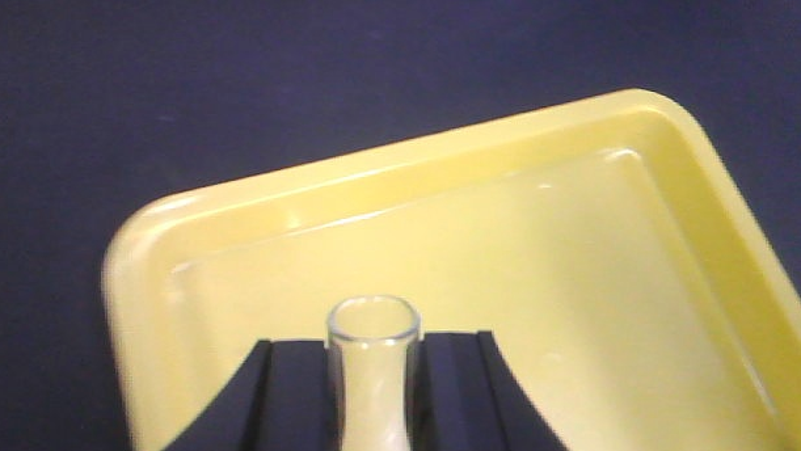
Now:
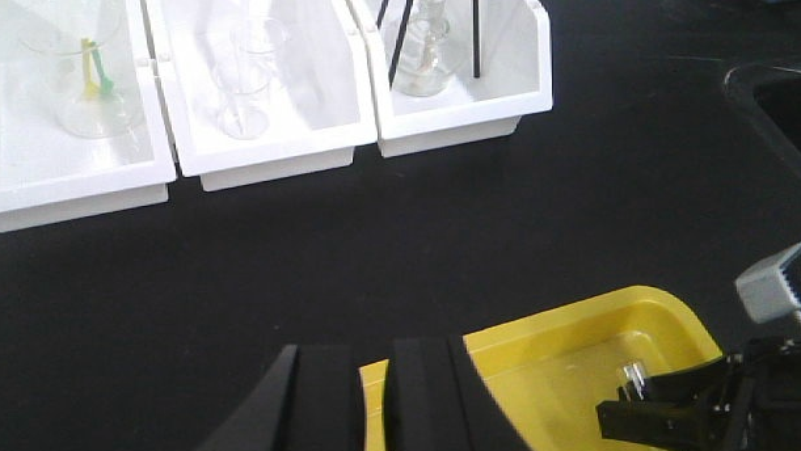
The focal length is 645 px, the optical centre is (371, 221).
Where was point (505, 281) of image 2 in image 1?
[469, 78]
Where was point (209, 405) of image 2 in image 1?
[55, 214]
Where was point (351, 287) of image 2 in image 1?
[265, 71]
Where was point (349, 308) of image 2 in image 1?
[261, 99]
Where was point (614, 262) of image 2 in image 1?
[603, 65]
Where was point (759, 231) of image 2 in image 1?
[772, 41]
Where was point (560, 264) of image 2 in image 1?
[538, 62]
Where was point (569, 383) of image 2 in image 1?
[540, 207]
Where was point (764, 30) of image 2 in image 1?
out of view
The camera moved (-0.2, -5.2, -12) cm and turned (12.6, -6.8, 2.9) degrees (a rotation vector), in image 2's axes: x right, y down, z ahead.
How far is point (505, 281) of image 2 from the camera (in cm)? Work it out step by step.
Same point in image 1: (469, 78)
Lens distortion: small
Without the rotation = (469, 78) rotated by (-12.6, 6.8, -2.9) degrees = (542, 214)
Parallax in y = 214 - 281 = -67 px
Pixels from centre = 214 - 221 = -7 px
Depth = (focal length × move down - pixels from centre × move ahead) / parallax = (645 × (-5.2) - (-7) × (-12)) / (-67) = (-3354 - 84) / (-67) = -3438 / (-67) = 51.3 cm
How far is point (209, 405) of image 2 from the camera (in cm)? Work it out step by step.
Same point in image 1: (55, 214)
Lens distortion: small
Without the rotation = (55, 214) rotated by (-12.6, 6.8, -2.9) degrees = (143, 369)
Parallax in x = 143 - 209 = -66 px
Pixels from centre = 143 - 371 = -228 px
Depth = (focal length × move right - pixels from centre × move ahead) / parallax = (645 × (-0.2) - (-228) × (-12)) / (-66) = (-129 - 2736) / (-66) = -2865 / (-66) = 43.4 cm
